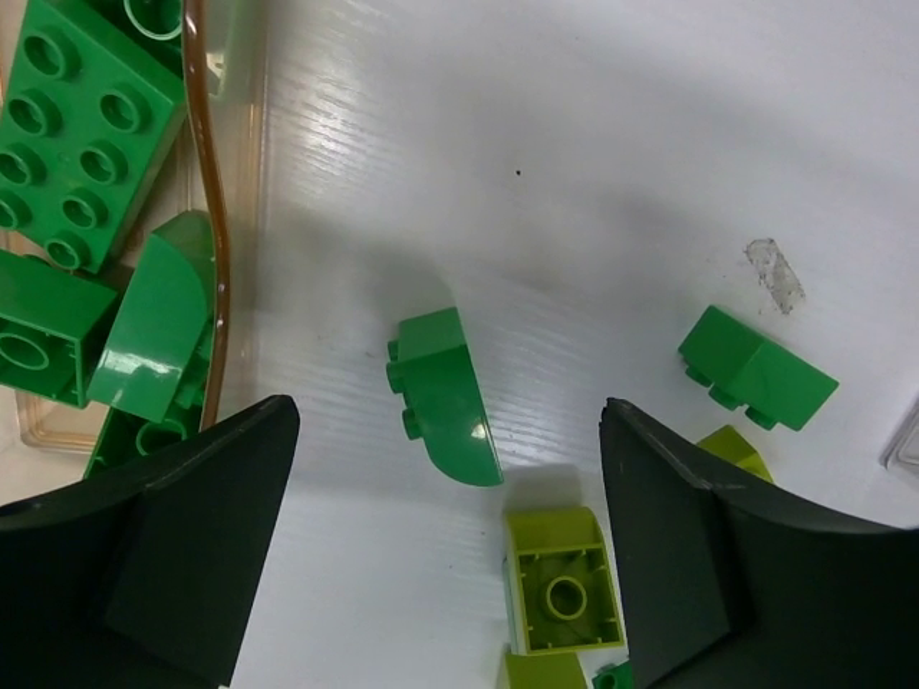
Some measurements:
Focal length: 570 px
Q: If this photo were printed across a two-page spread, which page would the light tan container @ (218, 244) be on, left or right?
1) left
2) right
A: 1
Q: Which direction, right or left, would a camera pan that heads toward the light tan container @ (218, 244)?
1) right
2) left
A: 2
